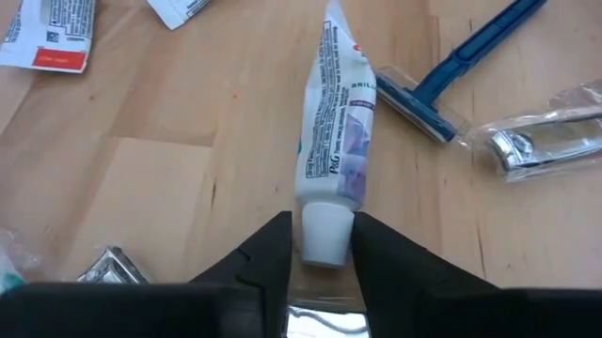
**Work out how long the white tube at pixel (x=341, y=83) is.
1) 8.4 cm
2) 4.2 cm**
1) 8.4 cm

